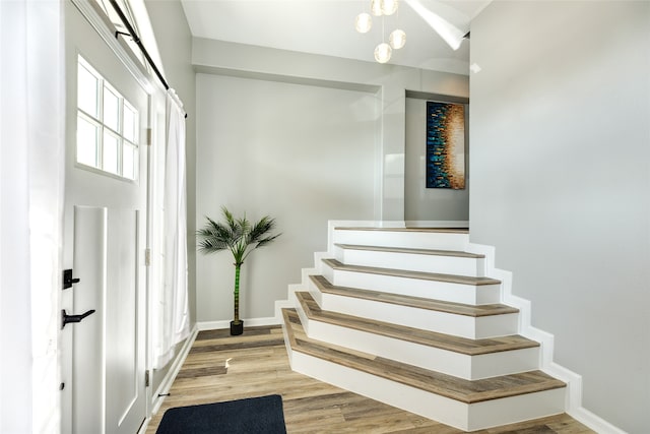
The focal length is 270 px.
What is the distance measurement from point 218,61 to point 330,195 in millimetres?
1931

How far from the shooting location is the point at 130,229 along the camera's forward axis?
1.53m

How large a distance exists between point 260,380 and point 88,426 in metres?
1.16

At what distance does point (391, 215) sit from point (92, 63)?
308 centimetres

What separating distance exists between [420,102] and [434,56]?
572 millimetres

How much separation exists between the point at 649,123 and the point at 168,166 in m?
2.75

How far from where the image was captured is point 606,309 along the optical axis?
5.15 feet

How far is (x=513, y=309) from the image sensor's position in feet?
6.79

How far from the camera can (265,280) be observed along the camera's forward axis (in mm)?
3213

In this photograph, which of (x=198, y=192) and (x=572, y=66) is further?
(x=198, y=192)

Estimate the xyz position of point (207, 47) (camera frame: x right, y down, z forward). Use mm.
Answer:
(-1258, -1819, 2941)

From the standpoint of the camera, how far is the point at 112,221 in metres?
1.34

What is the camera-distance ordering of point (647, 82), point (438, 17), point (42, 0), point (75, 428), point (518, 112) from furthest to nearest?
point (438, 17)
point (518, 112)
point (647, 82)
point (75, 428)
point (42, 0)

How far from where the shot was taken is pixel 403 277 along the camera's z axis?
235cm

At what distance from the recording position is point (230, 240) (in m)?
2.93

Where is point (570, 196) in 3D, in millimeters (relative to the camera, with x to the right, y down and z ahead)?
(1584, -131, 1771)

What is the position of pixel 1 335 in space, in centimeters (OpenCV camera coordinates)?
(-66, 24, 56)

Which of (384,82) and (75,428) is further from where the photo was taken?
(384,82)

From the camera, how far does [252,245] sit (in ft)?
10.4

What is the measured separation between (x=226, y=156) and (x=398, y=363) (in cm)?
268

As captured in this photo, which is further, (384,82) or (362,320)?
(384,82)

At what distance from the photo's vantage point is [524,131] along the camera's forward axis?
211cm

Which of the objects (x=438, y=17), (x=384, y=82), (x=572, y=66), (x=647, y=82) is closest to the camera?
(x=647, y=82)
